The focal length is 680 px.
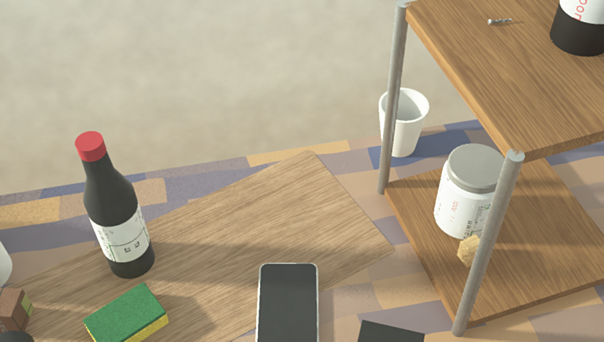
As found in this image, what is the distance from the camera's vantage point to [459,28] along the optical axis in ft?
2.331

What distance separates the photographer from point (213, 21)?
110.6 cm

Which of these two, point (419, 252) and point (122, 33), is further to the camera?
point (122, 33)

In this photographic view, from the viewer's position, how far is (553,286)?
85.7cm

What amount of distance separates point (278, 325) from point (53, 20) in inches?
23.17

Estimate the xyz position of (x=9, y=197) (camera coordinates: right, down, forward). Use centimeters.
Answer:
(-42.3, 3.9, 98.6)

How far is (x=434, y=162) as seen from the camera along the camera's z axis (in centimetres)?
101.8

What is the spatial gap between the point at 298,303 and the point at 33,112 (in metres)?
0.618

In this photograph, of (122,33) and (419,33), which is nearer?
(419,33)

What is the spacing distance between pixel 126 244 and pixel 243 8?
1.497 feet

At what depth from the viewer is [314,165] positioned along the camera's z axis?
1.016 m

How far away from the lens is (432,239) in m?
0.908

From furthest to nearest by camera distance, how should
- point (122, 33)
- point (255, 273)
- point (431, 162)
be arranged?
1. point (122, 33)
2. point (431, 162)
3. point (255, 273)

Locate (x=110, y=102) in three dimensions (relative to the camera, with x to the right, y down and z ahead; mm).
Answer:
(-335, -119, 1189)

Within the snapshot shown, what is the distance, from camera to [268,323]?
837 mm

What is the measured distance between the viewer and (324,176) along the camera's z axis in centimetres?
100.2

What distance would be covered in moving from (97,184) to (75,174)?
1.874ft
